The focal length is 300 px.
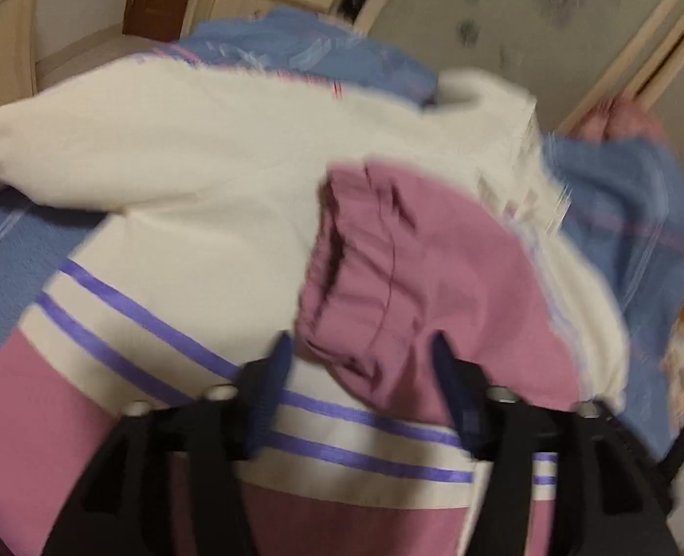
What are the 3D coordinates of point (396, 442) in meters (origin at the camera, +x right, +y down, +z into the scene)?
(0.026, 0.083, 0.135)

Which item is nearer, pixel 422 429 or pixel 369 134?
pixel 422 429

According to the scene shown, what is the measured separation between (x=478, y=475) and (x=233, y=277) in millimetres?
177

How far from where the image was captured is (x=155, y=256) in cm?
11.8

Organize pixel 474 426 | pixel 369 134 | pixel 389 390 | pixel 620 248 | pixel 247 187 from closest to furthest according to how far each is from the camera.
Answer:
pixel 474 426 < pixel 389 390 < pixel 247 187 < pixel 369 134 < pixel 620 248

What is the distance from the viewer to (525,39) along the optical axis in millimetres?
584

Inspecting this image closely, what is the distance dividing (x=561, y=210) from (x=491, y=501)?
1.317 ft

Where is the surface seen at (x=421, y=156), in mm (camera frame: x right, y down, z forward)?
(76, -117, 268)

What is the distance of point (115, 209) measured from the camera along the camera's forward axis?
0.12m

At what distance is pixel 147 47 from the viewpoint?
40.20 inches

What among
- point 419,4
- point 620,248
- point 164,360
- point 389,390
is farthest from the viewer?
point 419,4

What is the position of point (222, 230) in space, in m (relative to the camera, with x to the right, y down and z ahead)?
(-0.062, -0.024, 0.146)

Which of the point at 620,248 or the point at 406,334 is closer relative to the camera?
the point at 406,334

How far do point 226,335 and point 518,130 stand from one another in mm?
428

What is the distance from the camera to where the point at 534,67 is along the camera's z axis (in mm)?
650

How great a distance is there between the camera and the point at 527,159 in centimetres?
32.4

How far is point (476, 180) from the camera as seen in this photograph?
292 millimetres

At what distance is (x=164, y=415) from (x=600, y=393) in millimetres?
379

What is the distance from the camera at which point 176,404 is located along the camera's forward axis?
0.10 metres

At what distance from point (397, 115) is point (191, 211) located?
23.0 centimetres

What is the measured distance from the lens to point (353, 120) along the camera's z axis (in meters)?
0.25

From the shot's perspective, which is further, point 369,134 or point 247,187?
point 369,134

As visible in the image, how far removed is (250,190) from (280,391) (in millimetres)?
117
